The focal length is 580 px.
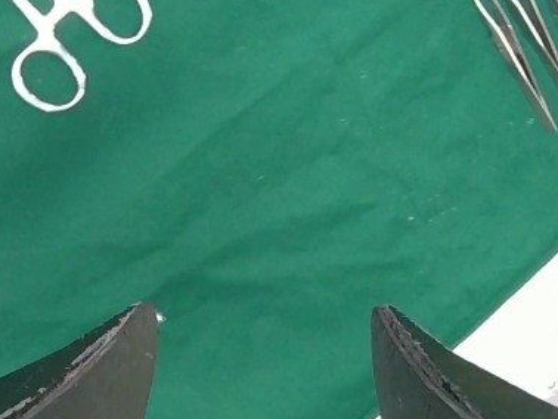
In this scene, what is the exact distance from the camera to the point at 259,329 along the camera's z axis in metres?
0.337

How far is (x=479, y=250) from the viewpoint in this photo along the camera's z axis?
0.389 meters

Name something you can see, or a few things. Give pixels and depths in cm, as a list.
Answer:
- clamps (52, 15): 26.6 cm

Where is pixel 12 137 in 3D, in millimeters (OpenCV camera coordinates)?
(-121, -32, 267)

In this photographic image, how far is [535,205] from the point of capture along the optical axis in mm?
401

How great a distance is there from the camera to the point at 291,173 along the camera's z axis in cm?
32.5

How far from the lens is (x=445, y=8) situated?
1.119 feet

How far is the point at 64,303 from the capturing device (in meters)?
0.288

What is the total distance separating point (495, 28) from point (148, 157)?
22.3cm

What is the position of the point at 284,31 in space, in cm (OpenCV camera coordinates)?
(0.3, -9.2, 30.7)

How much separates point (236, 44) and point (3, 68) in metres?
0.110

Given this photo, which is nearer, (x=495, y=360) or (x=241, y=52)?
(x=241, y=52)

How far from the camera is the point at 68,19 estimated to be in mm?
268

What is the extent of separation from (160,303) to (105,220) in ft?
0.177

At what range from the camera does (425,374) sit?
0.308 feet

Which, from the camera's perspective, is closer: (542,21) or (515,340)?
(542,21)

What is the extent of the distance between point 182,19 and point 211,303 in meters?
0.148
